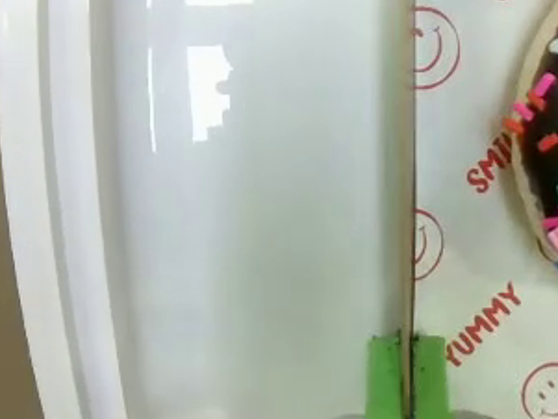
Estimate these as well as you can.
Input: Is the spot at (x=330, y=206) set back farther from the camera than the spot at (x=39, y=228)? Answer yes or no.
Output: yes
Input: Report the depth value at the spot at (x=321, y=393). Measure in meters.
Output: 0.164 metres
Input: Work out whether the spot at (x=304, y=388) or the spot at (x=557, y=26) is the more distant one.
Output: the spot at (x=304, y=388)
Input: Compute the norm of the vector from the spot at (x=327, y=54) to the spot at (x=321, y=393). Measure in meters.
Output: 0.083 metres
